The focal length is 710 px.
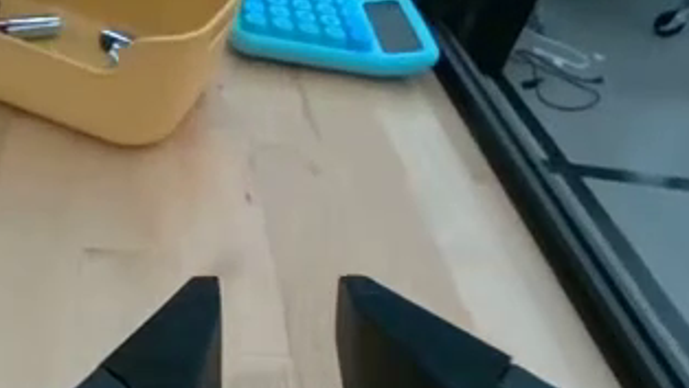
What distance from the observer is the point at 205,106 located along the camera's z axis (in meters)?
0.44

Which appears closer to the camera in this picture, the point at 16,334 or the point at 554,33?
the point at 16,334

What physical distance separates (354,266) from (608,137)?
2.42m

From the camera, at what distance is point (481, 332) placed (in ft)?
1.18

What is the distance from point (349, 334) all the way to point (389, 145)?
1.238 feet

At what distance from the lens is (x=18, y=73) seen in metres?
0.34

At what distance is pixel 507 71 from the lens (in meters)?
2.79

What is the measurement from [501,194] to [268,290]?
189 mm

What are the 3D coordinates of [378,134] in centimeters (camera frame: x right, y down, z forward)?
(2.0, -3.9, 47.5)

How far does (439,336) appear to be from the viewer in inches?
3.42

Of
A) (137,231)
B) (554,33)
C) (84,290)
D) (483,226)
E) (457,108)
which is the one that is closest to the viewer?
(84,290)

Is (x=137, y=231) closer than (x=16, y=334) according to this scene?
No

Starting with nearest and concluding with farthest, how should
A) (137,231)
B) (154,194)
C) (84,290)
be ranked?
(84,290) < (137,231) < (154,194)

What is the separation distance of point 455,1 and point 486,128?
0.607 feet

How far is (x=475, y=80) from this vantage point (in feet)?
1.77

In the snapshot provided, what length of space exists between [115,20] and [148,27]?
2.4 centimetres

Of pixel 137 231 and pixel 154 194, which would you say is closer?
pixel 137 231

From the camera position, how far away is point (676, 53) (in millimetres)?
3471

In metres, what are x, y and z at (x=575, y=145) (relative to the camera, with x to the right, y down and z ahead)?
(0.739, -0.160, 2.497)

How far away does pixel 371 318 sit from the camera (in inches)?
3.57

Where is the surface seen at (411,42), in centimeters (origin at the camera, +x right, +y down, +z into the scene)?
(4.7, -11.2, 54.0)

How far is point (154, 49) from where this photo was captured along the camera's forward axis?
33.2 cm

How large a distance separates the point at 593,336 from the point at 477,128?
0.572ft
